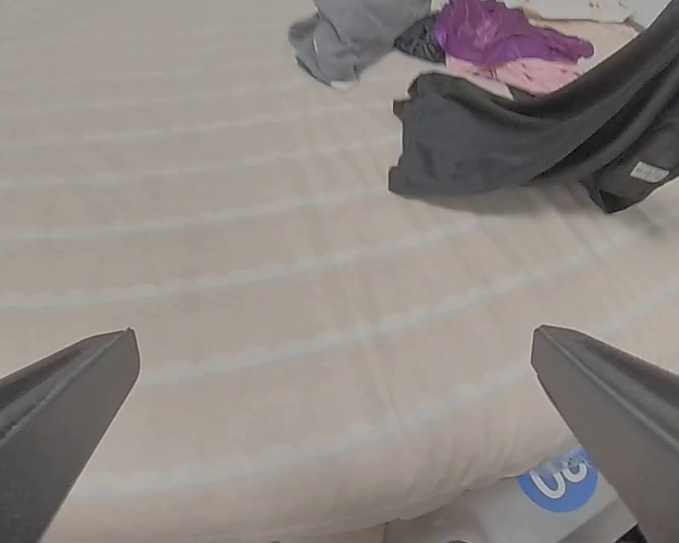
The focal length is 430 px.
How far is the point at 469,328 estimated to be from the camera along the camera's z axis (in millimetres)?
368

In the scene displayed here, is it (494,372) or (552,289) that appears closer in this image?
(494,372)

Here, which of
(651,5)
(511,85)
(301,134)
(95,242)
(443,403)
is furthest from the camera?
(651,5)

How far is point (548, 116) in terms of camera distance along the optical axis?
1.330 ft

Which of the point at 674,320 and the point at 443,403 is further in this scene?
the point at 674,320

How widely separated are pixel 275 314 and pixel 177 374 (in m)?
0.090

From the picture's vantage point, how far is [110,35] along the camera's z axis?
0.634 meters

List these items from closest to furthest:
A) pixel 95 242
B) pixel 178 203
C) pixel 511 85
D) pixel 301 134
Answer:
pixel 95 242 → pixel 178 203 → pixel 301 134 → pixel 511 85

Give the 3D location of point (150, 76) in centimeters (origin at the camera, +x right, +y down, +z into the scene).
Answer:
(-28.5, -27.5, 55.9)

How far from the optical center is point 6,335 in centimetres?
31.3

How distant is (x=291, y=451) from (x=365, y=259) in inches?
7.00

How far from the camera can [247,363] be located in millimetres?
335

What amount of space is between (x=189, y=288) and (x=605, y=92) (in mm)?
423

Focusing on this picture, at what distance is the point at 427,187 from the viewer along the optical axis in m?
0.447

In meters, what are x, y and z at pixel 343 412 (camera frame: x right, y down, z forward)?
(0.003, 0.102, 0.321)

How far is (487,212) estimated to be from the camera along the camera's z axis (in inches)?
17.85

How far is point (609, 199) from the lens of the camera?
445 mm

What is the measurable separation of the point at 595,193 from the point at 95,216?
545 millimetres

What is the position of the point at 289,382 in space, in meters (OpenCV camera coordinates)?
(-0.036, 0.083, 0.330)

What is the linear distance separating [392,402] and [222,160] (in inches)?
12.10

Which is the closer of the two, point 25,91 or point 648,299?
point 648,299

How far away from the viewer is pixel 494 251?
0.420 metres

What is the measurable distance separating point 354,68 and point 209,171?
307 mm
